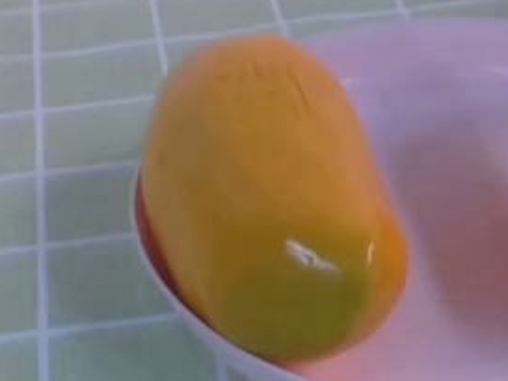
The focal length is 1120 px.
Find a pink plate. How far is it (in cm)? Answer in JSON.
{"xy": [492, 350], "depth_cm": 29.9}
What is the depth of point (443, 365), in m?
0.296
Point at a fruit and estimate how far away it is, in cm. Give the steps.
Location: (274, 223)
Opposite edges: (154, 240), (371, 159)
Size in the image = √((371 − 154)² + (240 − 159)²) = 232 px
Real size ≈ 6.1 cm
Depth = focal length × real size / size in the image = 1120 × 6.1 / 232 = 29.4 cm
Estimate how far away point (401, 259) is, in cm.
28.2
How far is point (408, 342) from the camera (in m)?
0.304
